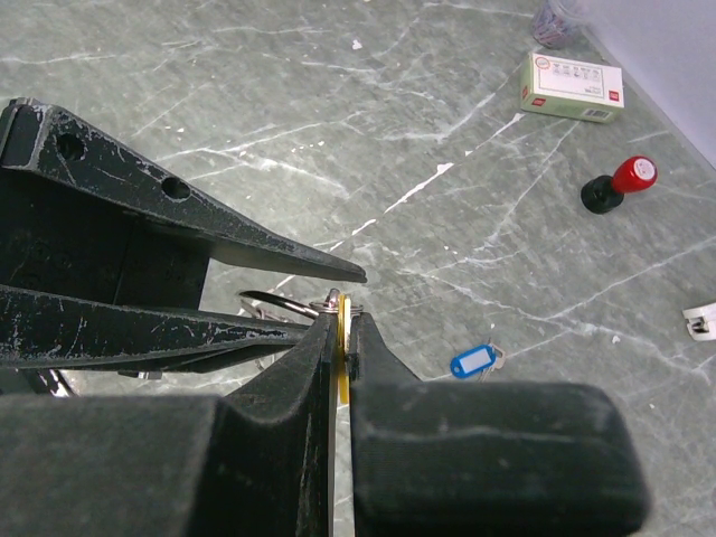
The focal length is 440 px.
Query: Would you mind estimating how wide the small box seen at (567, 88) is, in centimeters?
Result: About 6.0 centimeters across.
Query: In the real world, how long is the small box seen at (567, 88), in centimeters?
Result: I make the small box seen at (567, 88) about 11.7 centimeters.
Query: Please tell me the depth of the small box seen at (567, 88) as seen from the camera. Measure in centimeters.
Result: Its depth is about 49.5 centimeters.
